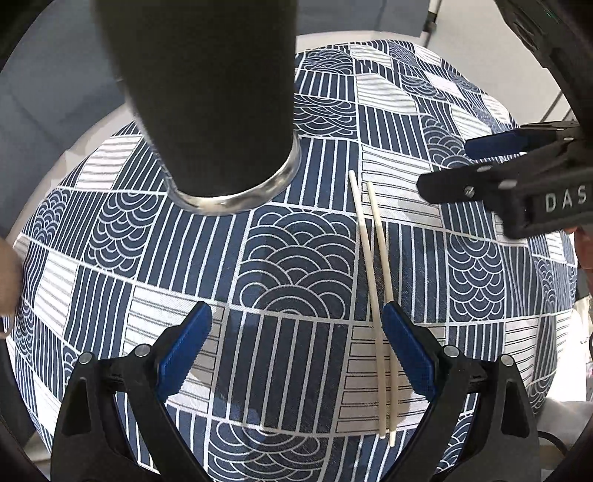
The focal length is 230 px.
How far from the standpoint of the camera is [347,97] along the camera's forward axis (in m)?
0.22

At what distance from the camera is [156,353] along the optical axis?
67 mm

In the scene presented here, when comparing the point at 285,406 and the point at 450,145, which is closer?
the point at 285,406

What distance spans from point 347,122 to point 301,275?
0.517 ft

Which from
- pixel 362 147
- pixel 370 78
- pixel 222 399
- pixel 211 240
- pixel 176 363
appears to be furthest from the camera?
pixel 370 78

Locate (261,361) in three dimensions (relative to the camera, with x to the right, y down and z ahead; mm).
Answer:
(-19, 69, 118)

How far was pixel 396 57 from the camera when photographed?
0.956 feet

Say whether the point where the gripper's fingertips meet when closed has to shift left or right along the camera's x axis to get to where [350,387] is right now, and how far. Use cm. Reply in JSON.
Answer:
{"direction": "right", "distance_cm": 3.3}

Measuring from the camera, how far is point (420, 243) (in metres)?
0.15

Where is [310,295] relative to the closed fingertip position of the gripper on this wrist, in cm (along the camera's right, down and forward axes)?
(0.9, -0.3, 0.5)

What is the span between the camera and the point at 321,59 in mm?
257

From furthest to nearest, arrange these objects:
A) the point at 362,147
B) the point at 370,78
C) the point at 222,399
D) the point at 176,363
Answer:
the point at 370,78, the point at 362,147, the point at 222,399, the point at 176,363

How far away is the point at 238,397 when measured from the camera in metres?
0.11

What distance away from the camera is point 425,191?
0.359 feet

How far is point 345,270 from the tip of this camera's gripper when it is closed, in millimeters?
38

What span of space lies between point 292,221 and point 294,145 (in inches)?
2.50

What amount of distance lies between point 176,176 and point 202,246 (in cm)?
5.0

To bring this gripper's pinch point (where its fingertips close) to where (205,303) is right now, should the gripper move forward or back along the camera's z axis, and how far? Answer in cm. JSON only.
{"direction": "back", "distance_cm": 2.5}

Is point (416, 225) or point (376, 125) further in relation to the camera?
point (376, 125)

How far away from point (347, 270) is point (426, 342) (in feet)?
0.24

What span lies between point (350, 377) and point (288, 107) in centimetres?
16.8

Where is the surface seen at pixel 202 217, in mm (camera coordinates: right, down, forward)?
(-67, -17, 153)

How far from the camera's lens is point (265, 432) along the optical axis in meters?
0.10

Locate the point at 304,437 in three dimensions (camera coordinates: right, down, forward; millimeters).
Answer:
(5, 117, 99)

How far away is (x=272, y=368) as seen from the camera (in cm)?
11.7

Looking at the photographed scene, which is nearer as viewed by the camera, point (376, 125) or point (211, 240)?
point (211, 240)

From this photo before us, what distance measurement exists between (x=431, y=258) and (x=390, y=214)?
0.05 m
